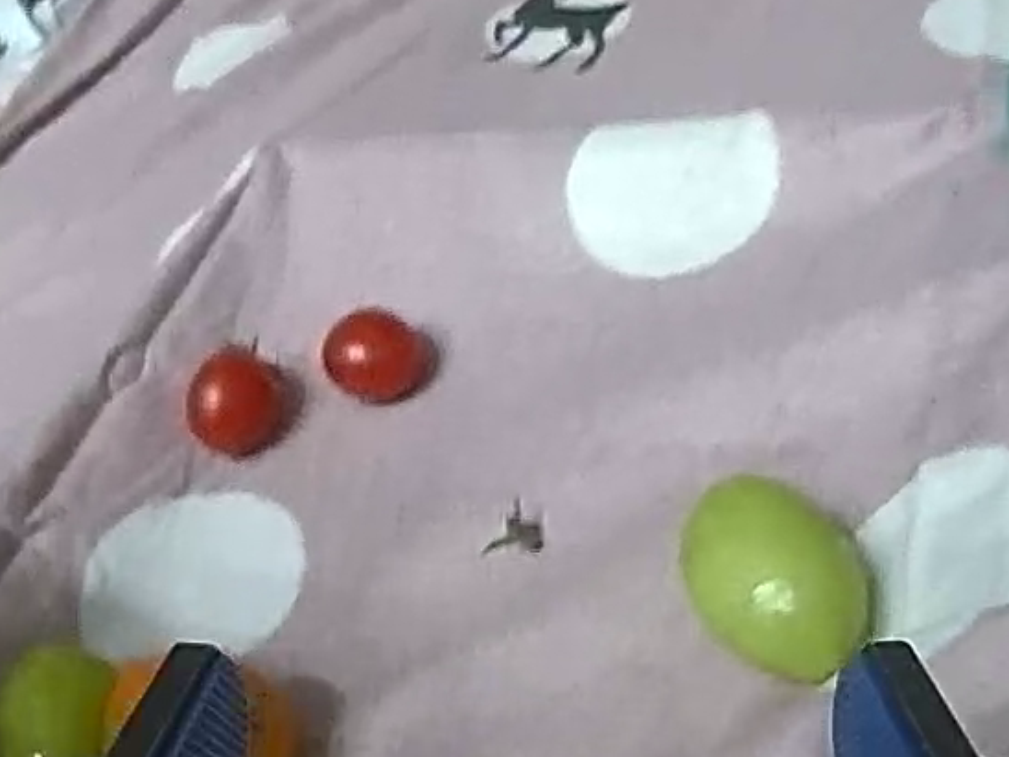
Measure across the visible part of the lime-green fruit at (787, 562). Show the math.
True size ~ 3.5 cm
Endpoints: (721, 644), (826, 516)
Size in pixels = sqrt((826 - 721)**2 + (644 - 516)**2) = 166 px
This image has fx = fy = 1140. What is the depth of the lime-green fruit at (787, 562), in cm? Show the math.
Depth = focal length * true size / size in pixels = 1140 * 3.5 / 166 = 24.0 cm
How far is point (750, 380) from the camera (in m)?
0.298
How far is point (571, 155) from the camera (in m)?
0.372
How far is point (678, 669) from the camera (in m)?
0.245
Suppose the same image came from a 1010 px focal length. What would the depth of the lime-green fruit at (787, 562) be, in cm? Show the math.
Depth = focal length * true size / size in pixels = 1010 * 3.5 / 166 = 21.3 cm
